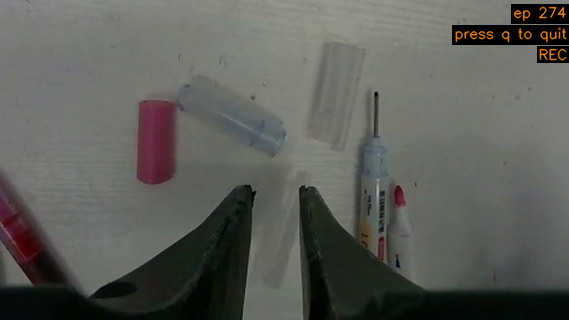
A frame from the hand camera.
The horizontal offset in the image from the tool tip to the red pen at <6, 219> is ten centimetres to the left.
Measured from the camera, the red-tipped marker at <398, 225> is twenty centimetres away.
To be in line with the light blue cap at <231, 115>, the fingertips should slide two centimetres to the left.
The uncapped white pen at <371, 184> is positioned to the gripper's right.
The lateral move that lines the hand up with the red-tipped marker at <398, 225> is five centimetres to the right.
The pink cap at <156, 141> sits seventeen centimetres from the camera.
